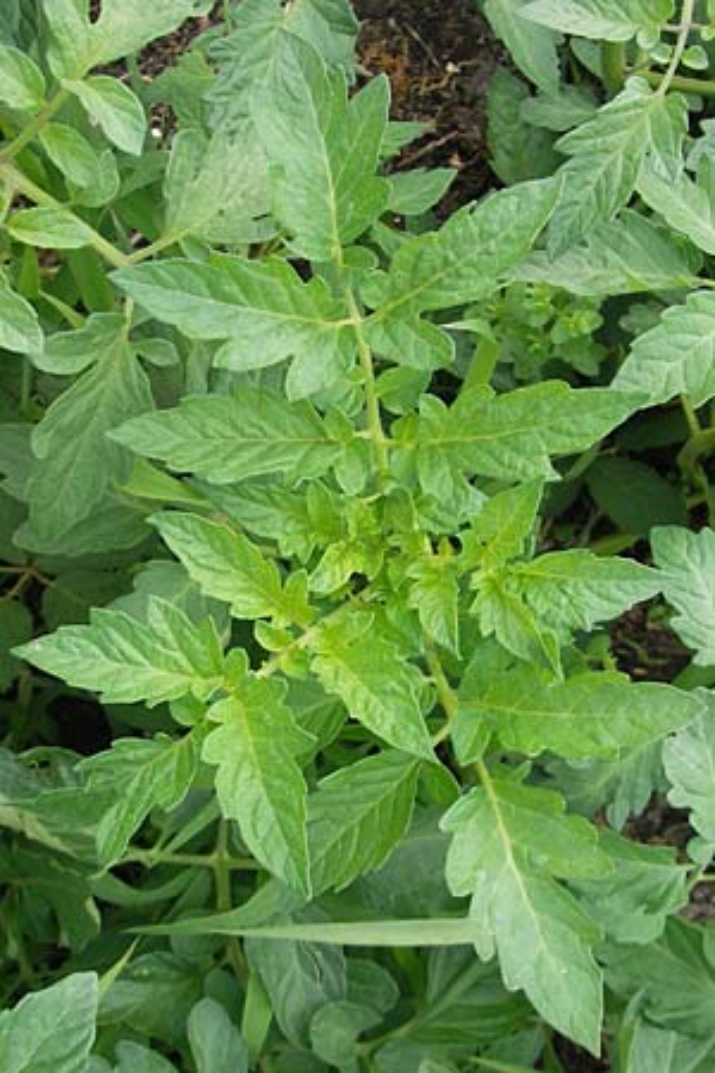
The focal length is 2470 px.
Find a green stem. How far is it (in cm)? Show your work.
Location: (370, 394)
Edge pixels: (349, 287), (384, 487)
Span in pixels = sqrt((384 - 349)**2 + (487 - 287)**2) = 203 px
Real span ~ 4.9 cm
Depth = focal length * real span / span in pixels = 2470 * 4.9 / 203 = 59.6 cm
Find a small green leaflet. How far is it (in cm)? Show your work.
Location: (530, 897)
Edge pixels: (489, 780), (594, 1052)
Span in pixels = sqrt((594 - 489)**2 + (1052 - 780)**2) = 292 px
Real span ~ 6.9 cm
Depth = focal length * real span / span in pixels = 2470 * 6.9 / 292 = 58.4 cm
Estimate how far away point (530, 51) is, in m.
0.741
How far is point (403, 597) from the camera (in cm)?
59.5
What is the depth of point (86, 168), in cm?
60.9
